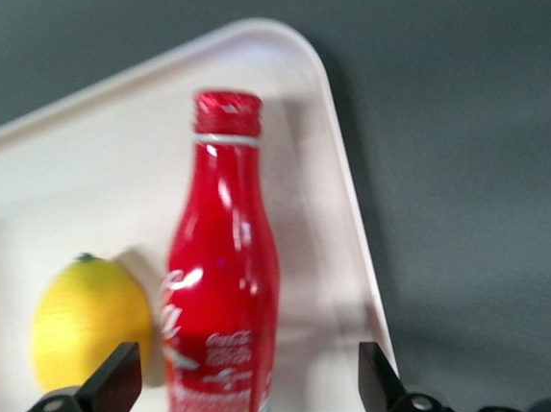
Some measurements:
The distance from the fingertips to the yellow lemon is 7 cm.
According to the wrist camera, the small red contour coke bottle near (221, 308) sits relative to the claw's center line at 2 cm up.
The z-distance from the camera to the small red contour coke bottle is 14 cm.
